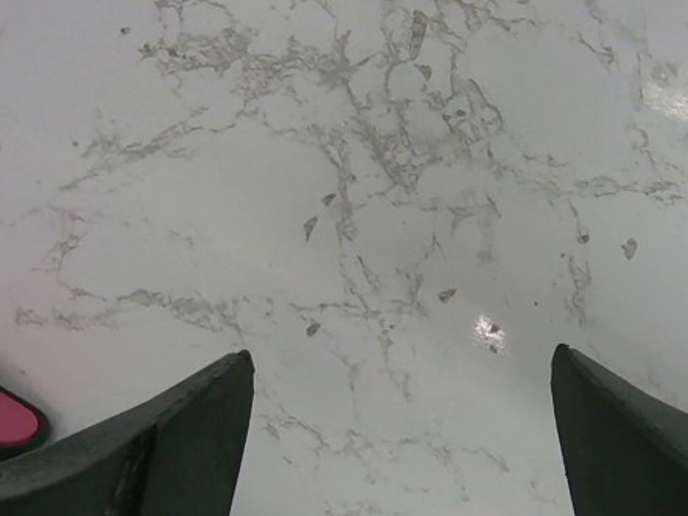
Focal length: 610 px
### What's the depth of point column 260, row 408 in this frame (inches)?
~15.2 in.

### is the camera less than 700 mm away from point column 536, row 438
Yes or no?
Yes.

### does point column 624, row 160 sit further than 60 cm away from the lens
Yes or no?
No.

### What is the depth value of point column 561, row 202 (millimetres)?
~324 mm.

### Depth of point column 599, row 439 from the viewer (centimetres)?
~10.7 cm.

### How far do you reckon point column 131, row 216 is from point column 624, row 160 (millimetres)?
~302 mm.

